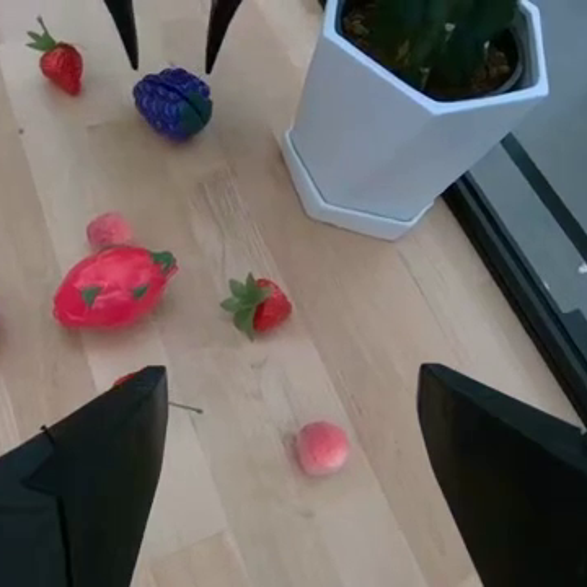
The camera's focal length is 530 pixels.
### The strawberry at pixel (62,59) from the large red fruit at pixel (113,286), distance? Use centimeters.
20.0 centimeters

### How far should the jaws open to grab the large red fruit at pixel (113,286)? Use centimeters.
6.0 centimeters

### Does the pink ball at pixel (323,447) stretch wider than 2 centimeters? Answer yes or no.
yes

### Compare the depth of the strawberry at pixel (62,59) and the large red fruit at pixel (113,286); which is closer to the camera?
the large red fruit

